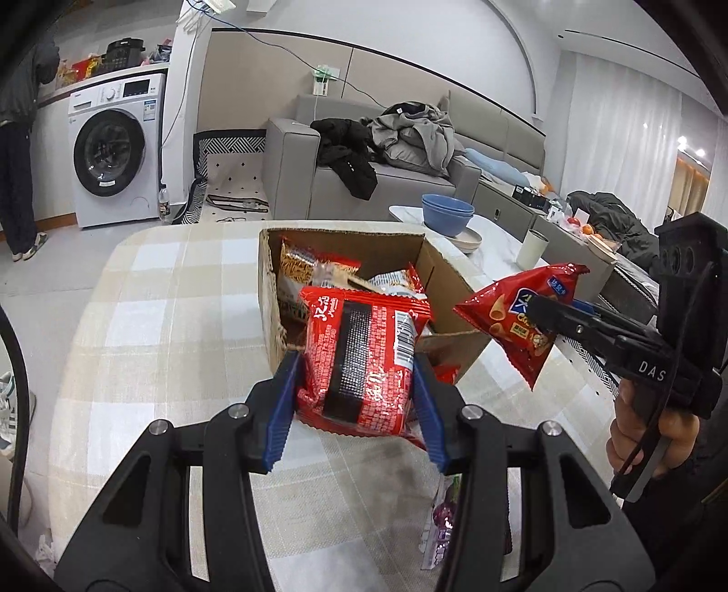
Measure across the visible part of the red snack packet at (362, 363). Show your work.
Physical size ≈ 4.5 cm
Edges: (304, 357), (412, 369)
Size in pixels = sqrt((412 - 304)^2 + (369 - 357)^2) = 109 px
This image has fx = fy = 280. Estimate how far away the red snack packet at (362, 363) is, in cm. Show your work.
Distance = focal length * physical size / size in pixels = 280 * 4.5 / 109 = 11.6 cm
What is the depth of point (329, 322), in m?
0.123
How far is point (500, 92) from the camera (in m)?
2.997
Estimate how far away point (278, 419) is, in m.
0.080
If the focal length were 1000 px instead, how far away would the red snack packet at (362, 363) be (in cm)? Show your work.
Distance = focal length * physical size / size in pixels = 1000 * 4.5 / 109 = 41.3 cm
